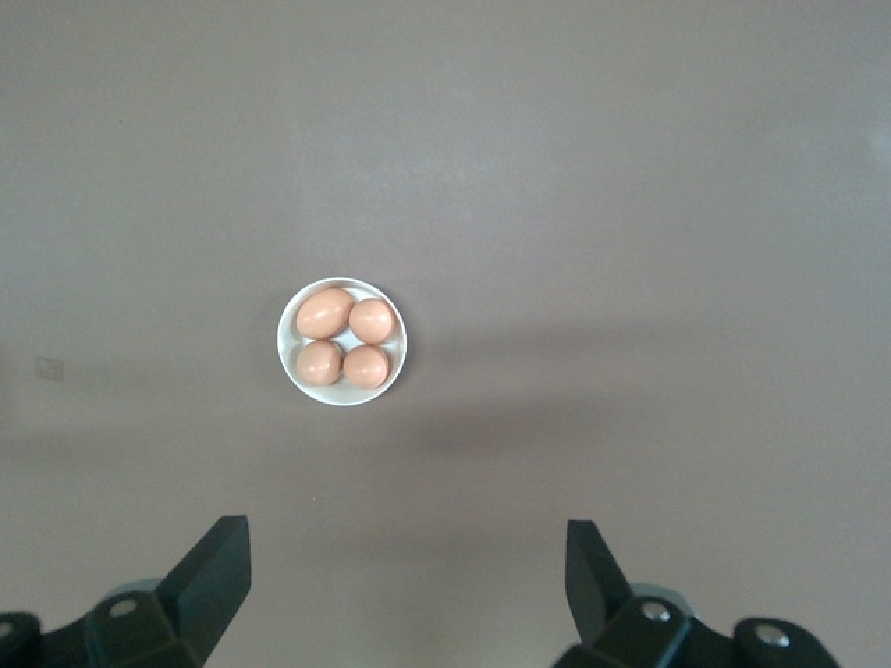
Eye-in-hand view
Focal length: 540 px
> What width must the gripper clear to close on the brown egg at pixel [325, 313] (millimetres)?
The brown egg at pixel [325, 313] measures 41 millimeters across.
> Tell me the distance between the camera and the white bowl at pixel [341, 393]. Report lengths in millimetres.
The camera is separated from the white bowl at pixel [341, 393] by 507 millimeters.
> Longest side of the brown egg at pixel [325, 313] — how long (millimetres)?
Physically, the brown egg at pixel [325, 313] is about 57 millimeters in length.
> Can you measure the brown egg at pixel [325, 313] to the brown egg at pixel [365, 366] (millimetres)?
The real-world distance between the brown egg at pixel [325, 313] and the brown egg at pixel [365, 366] is approximately 61 millimeters.
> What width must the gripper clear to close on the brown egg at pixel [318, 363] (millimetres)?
A gripper closing on the brown egg at pixel [318, 363] needs an opening of about 42 millimeters.
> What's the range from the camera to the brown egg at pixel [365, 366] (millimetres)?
Measured from the camera, the brown egg at pixel [365, 366] is 492 millimeters away.
